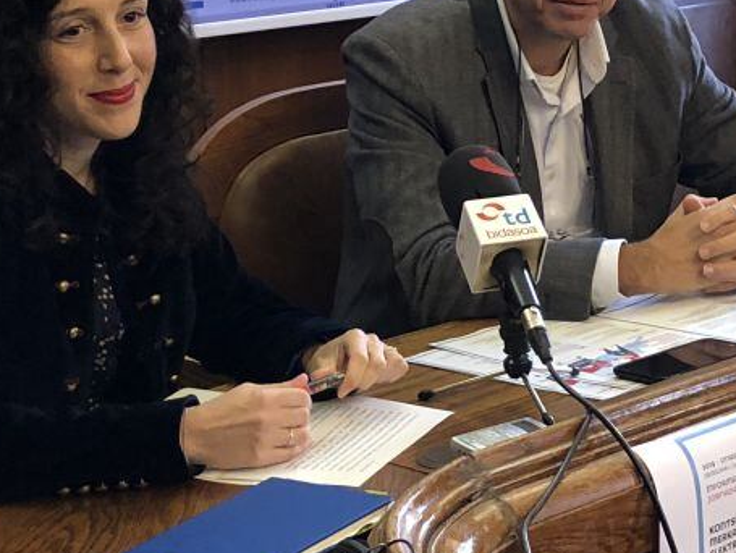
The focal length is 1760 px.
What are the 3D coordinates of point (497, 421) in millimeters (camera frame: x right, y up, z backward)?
(105, -117, -1436)

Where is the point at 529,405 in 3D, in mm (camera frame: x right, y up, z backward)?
(135, -107, -1476)

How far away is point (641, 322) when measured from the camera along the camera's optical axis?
5.68 ft

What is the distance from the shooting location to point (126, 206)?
1644 mm

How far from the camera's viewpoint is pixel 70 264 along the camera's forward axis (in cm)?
159

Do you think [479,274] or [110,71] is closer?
[479,274]

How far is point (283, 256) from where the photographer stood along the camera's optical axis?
2.21 metres

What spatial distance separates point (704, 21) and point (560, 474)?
2.79 m

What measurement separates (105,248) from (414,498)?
511 mm

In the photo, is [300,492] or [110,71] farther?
[110,71]

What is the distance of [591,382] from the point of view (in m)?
1.50

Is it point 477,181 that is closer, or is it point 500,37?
point 477,181

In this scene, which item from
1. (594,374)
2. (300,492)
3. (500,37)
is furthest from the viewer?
(500,37)

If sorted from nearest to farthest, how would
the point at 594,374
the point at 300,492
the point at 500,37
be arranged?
the point at 300,492
the point at 594,374
the point at 500,37

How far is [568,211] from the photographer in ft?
7.39

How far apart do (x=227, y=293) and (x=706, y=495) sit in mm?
633

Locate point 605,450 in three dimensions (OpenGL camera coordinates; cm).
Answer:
(18, -13, -132)

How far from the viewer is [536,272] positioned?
1.33 m

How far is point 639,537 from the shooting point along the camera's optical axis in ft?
4.26

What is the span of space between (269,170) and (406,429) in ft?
2.72

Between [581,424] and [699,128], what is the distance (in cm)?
105

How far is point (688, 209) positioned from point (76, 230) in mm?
648

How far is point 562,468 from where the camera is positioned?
1.28 m
